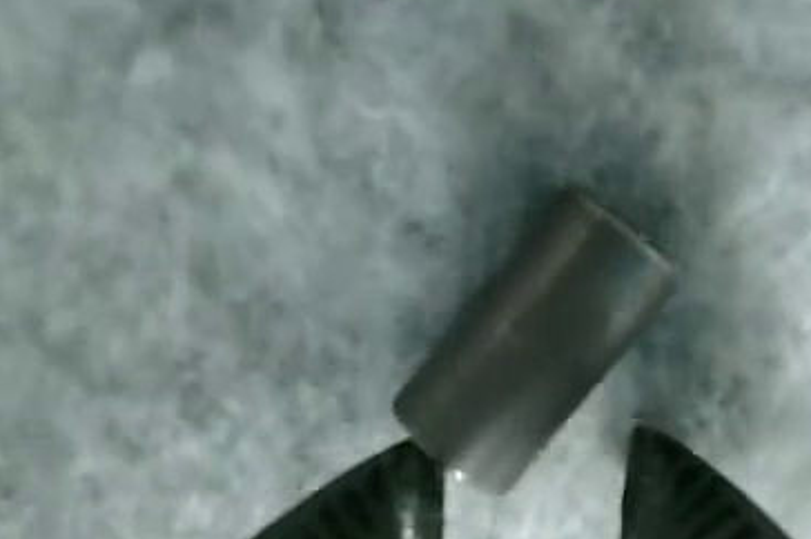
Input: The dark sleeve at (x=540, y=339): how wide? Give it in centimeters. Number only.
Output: 1.7
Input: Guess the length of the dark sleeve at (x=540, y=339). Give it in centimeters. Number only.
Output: 3.5
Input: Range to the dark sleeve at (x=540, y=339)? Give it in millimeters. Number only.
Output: 115
